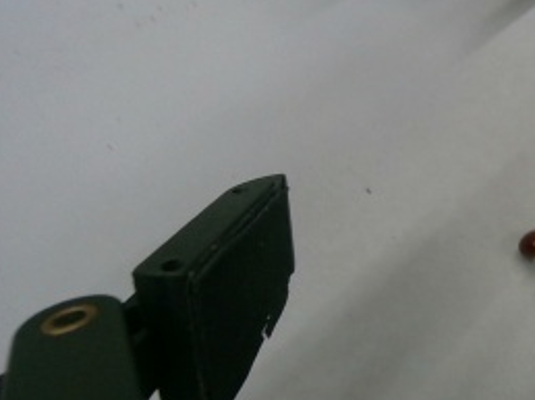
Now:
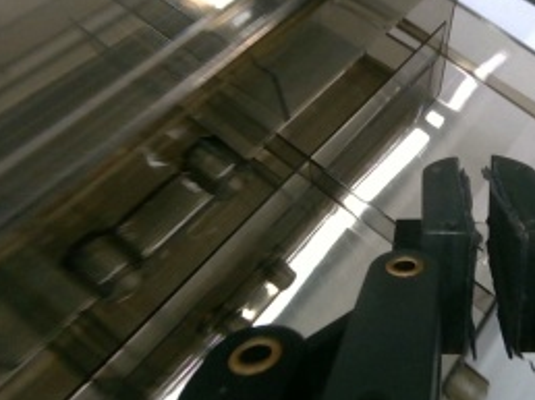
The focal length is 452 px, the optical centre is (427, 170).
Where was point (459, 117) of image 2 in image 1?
out of view
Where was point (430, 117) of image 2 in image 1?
out of view
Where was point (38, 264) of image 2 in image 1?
out of view
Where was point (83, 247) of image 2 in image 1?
out of view
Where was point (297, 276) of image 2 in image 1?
out of view
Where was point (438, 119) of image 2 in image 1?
out of view
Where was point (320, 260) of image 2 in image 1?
out of view
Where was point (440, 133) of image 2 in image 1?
out of view
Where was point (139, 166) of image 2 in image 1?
out of view
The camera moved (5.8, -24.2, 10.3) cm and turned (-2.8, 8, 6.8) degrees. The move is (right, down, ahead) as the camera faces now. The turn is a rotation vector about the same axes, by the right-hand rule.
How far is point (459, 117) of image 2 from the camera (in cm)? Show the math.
Match in image 1: out of view, so can't triangulate
Depth by eye: about 21.0 cm
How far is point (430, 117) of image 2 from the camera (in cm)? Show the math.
Match in image 1: out of view, so can't triangulate
Depth by eye: about 20.8 cm
